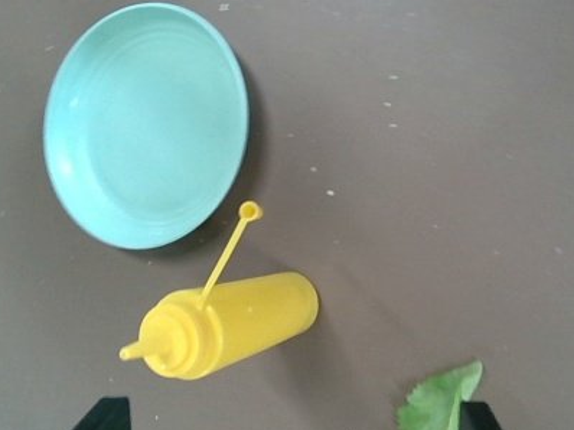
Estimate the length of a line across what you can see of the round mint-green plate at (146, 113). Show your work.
Physical size ≈ 19.7 cm
Opposite edges: (145, 3), (145, 247)
Size in the image = 247 - 3 = 244 px
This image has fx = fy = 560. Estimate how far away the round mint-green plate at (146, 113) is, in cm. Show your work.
Depth = focal length * physical size / size in the image = 560 * 19.7 / 244 = 45.2 cm
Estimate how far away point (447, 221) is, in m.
0.388
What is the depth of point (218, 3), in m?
0.457
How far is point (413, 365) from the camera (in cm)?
39.4
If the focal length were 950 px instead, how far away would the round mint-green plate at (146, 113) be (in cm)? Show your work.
Depth = focal length * physical size / size in the image = 950 * 19.7 / 244 = 76.7 cm
